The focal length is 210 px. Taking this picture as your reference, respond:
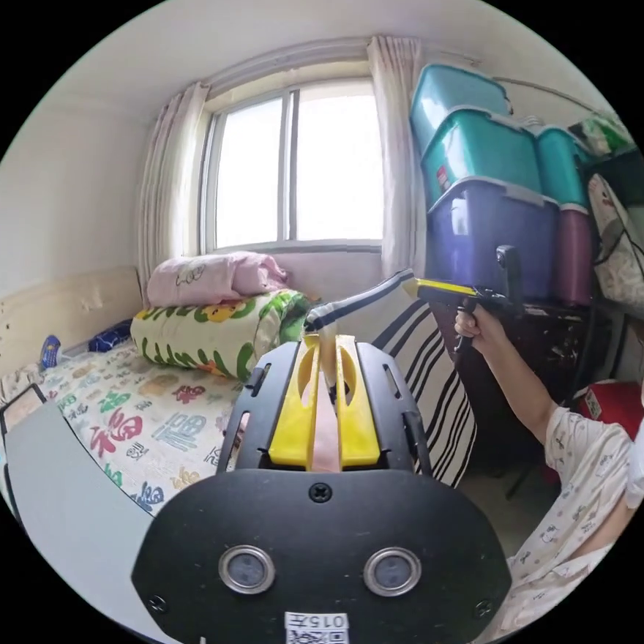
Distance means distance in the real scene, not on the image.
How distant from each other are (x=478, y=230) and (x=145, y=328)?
6.840 ft

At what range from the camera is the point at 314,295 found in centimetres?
171.1

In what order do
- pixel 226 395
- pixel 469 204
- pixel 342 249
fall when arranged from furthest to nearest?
1. pixel 342 249
2. pixel 226 395
3. pixel 469 204

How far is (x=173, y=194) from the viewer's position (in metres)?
1.59

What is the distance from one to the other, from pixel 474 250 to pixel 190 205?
2.70 metres

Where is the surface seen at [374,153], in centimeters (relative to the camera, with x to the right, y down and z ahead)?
(47.6, -159.0, 152.3)

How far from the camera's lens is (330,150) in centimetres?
161.5

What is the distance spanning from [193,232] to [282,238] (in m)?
1.13

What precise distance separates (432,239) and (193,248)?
93.79 inches

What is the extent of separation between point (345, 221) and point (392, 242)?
65.6cm

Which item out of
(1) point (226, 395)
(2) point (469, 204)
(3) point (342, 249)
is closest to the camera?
(2) point (469, 204)

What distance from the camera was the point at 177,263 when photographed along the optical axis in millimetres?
1306

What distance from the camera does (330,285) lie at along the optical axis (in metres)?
1.67

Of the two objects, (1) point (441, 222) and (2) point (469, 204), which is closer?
(2) point (469, 204)

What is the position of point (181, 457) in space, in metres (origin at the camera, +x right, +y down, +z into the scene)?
(-0.504, 0.467, 0.527)

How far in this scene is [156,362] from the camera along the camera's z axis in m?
1.21

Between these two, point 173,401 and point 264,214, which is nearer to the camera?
point 173,401

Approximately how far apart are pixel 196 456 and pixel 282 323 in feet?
2.46

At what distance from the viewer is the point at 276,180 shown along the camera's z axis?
5.893ft

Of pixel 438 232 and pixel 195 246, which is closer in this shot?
pixel 438 232

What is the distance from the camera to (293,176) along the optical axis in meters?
1.74

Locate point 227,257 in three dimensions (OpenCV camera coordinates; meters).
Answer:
(-0.560, -0.382, 1.117)

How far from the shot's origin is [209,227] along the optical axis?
2092mm
